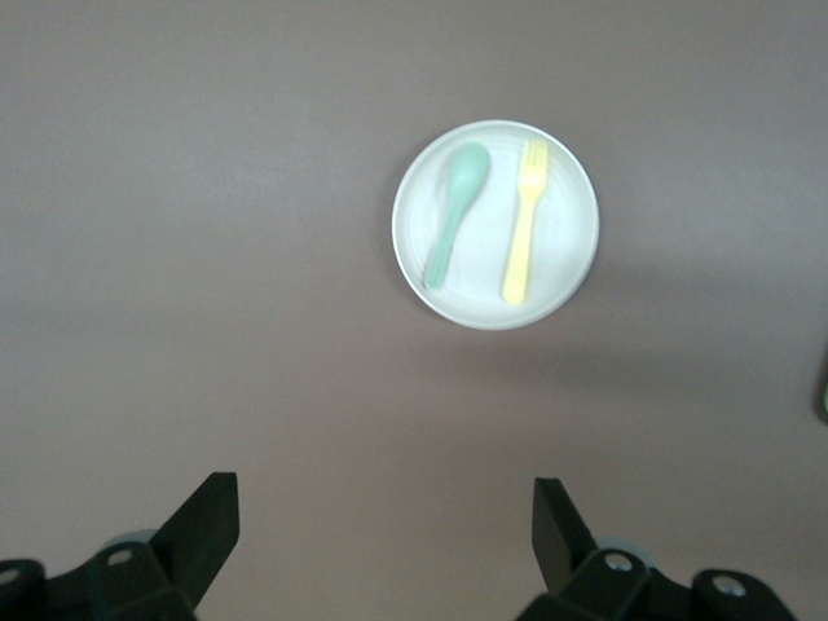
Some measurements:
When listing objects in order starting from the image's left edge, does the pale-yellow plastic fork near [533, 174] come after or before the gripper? After.
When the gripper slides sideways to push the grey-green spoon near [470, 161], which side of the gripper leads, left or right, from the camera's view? Right.
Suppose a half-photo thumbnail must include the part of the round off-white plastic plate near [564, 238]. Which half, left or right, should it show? Right.
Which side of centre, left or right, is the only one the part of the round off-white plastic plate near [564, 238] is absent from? Left.
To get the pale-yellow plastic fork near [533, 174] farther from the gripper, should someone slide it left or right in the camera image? Right.
